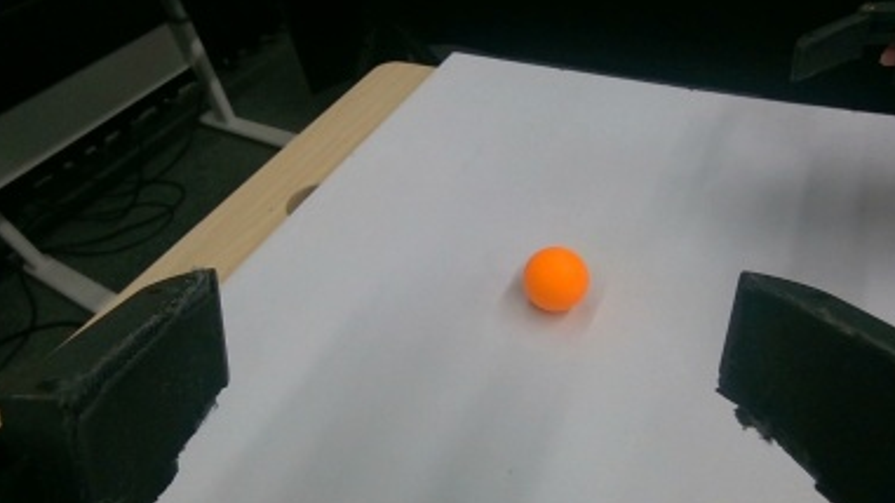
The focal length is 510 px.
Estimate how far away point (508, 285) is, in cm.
34.9
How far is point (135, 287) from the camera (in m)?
0.428
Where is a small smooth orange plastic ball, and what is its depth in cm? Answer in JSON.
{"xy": [557, 276], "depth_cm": 30.5}
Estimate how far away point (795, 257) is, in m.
0.335
